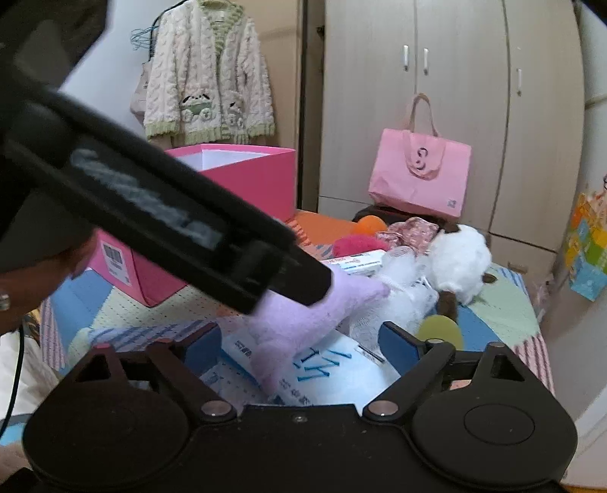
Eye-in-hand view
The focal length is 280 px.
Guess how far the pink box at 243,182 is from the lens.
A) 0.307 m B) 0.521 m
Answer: A
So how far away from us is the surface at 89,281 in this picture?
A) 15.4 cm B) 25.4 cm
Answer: B
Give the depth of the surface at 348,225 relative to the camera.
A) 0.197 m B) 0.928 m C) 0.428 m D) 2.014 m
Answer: C
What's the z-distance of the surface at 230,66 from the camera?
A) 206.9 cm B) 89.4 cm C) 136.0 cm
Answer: B
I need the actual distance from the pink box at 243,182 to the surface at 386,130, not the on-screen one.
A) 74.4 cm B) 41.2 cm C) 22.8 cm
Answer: A
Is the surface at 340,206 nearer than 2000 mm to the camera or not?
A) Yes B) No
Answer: A
